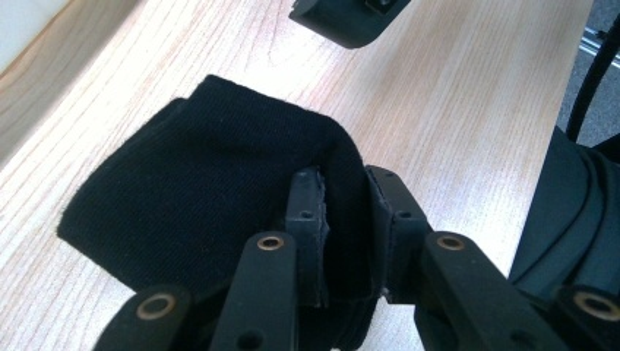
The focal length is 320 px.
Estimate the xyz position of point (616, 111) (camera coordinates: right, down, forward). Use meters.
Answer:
(0.912, -0.187, 0.933)

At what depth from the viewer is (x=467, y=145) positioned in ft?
0.483

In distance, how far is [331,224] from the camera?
87mm

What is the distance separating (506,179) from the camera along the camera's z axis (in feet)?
0.477

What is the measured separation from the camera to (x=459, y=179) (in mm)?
143

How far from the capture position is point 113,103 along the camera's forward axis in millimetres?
133

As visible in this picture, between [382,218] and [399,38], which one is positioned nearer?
[382,218]

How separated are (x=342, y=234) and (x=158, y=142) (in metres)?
0.054

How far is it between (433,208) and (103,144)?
142 millimetres

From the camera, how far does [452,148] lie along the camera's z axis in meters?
0.146

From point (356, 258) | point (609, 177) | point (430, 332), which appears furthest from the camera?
point (609, 177)

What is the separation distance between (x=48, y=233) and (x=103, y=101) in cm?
5.6

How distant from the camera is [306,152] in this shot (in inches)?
3.79

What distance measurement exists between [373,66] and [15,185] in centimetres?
15.8

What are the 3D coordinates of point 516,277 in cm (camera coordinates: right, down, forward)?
(13.3, 6.5, 20.1)

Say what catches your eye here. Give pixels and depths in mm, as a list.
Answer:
- folded black cloth (205,189): 84 mm

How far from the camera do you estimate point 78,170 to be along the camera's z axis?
0.125 meters

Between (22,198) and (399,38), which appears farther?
(399,38)
